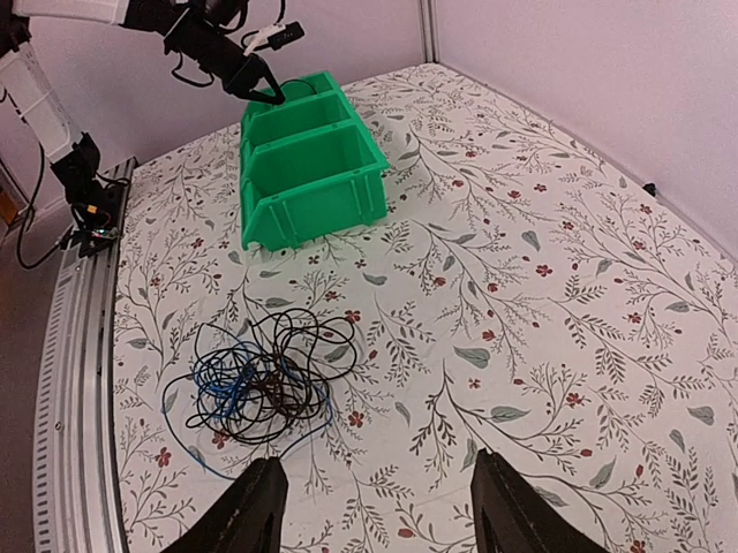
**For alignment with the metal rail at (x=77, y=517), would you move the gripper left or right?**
To center on the metal rail at (x=77, y=517), the arm must translate left.

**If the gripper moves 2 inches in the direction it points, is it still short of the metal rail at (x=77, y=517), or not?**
yes

